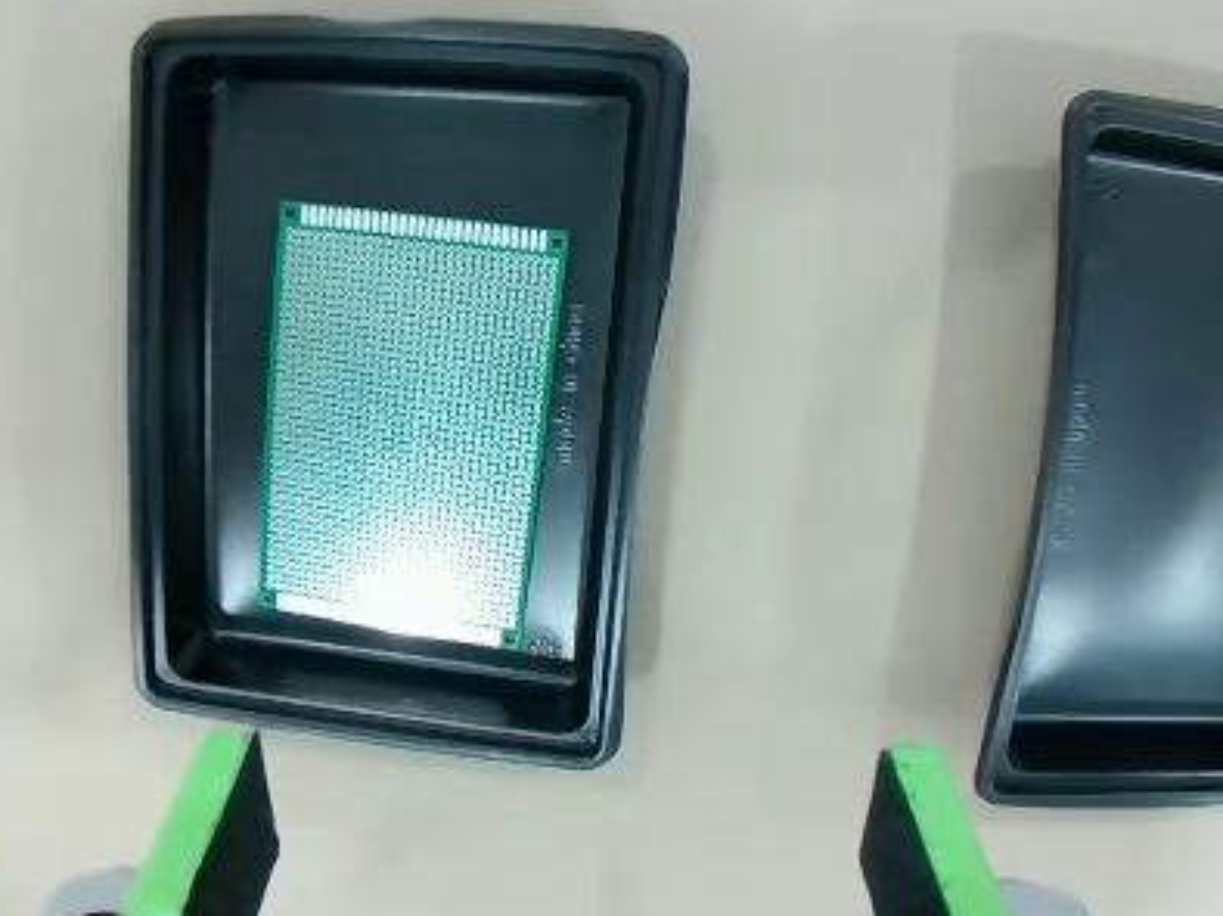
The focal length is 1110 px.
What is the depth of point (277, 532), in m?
0.32
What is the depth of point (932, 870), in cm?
10.4
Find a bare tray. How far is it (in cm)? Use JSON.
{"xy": [1221, 495], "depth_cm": 28.5}
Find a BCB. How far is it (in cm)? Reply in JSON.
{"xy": [420, 423], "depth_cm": 30.5}
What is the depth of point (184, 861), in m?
0.11
